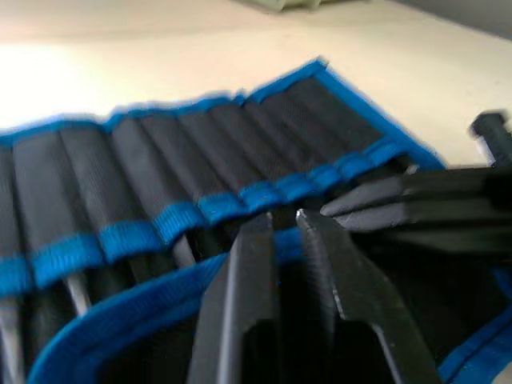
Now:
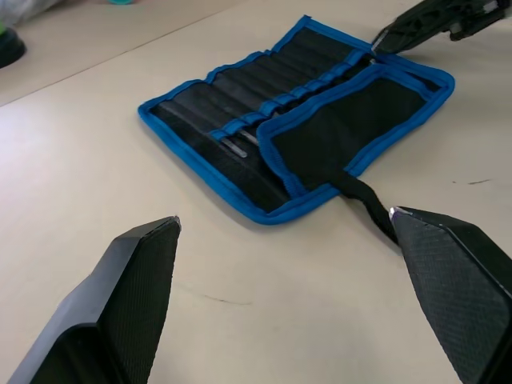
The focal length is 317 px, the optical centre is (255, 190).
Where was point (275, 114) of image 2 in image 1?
[182, 245]
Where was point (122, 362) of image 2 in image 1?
on the gripper
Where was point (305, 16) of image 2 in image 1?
[319, 59]
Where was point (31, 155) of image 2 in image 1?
out of view
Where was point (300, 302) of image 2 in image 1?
out of view
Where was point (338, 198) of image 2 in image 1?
out of view
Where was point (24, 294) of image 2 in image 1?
out of view
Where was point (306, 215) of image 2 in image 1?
out of view
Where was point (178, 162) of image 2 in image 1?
out of view
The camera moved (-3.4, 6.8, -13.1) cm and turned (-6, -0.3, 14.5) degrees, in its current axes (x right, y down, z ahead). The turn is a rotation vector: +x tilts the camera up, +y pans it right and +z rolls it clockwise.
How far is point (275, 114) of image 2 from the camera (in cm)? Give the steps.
Match in image 1: (182, 245)
Lens distortion: small
Corrected for the turn = (182, 245) rotated by (6, 0.3, -14.5) degrees = (197, 228)
Parallax in y = 228 - 114 = 114 px
Pixels from centre = 228 - 190 = 38 px
Depth = (focal length * move down - pixels from centre * move ahead) / parallax = (317 * 6.8 - 38 * (-13.1)) / 114 = (2155.6 - (-497.8)) / 114 = 2653.4 / 114 = 23.3 cm
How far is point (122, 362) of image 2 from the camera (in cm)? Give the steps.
Match in image 1: it moves with the camera, so can't triangulate
Depth by eye ≈ 6.2 cm
